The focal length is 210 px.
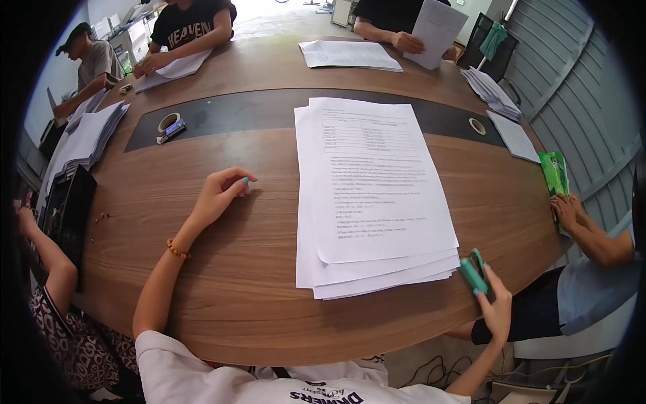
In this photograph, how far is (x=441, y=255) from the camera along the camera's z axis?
0.845ft

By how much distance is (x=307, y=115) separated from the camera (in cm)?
33.7

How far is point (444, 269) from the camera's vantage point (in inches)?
9.88

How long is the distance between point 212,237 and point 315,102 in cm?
29.8

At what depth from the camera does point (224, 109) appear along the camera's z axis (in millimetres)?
408

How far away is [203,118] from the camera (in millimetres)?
394

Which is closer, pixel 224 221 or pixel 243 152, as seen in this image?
pixel 224 221

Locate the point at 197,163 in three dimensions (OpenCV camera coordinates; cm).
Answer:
(-26.2, -7.9, 33.9)

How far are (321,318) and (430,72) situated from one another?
0.90m

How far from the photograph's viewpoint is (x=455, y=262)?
0.837 ft

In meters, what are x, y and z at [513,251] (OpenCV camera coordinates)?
(0.407, 0.105, 0.324)

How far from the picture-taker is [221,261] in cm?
28.1

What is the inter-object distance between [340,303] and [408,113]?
14.43 inches

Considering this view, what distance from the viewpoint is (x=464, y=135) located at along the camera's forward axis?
49.1 cm

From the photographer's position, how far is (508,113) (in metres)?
0.60

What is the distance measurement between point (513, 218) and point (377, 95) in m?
0.47

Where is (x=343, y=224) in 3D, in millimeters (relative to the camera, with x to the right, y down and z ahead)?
(14, 25, 265)

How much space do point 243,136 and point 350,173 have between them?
0.23 meters

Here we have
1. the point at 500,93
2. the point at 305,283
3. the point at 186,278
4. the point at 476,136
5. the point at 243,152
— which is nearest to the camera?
the point at 305,283

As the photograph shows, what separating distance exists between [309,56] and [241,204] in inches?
20.33

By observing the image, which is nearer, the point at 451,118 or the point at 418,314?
the point at 418,314

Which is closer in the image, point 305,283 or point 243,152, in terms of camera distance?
point 305,283

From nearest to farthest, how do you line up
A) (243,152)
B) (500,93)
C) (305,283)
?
(305,283) < (243,152) < (500,93)
